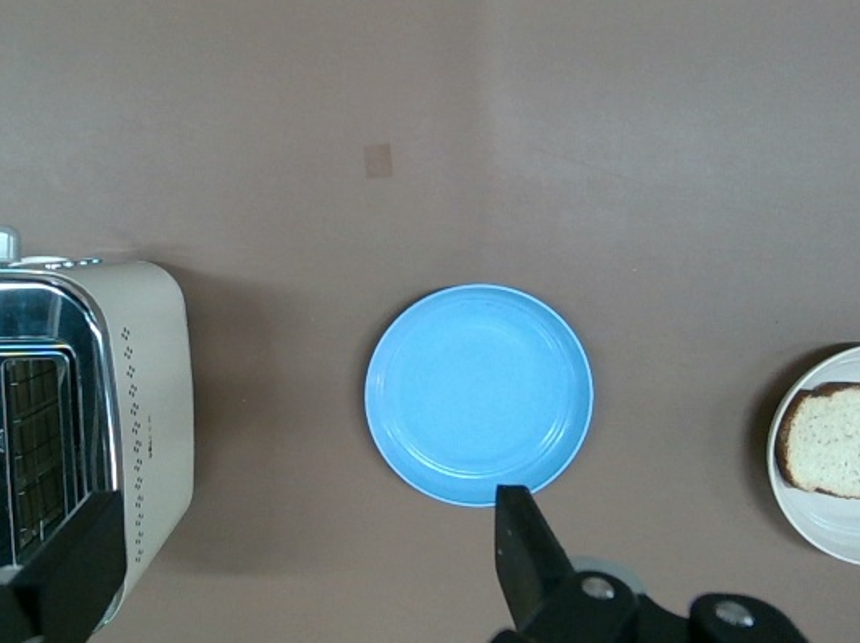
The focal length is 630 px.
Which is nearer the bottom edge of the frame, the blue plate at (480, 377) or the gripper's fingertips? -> the gripper's fingertips
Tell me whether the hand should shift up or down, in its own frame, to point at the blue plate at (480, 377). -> down
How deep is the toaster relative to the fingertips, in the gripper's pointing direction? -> roughly 23.0 cm
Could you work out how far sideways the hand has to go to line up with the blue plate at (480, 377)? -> right by 12.3 cm
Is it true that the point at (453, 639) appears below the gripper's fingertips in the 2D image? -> yes
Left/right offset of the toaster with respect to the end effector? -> left by 16.7 cm
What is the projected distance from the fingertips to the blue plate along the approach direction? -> roughly 39.4 cm
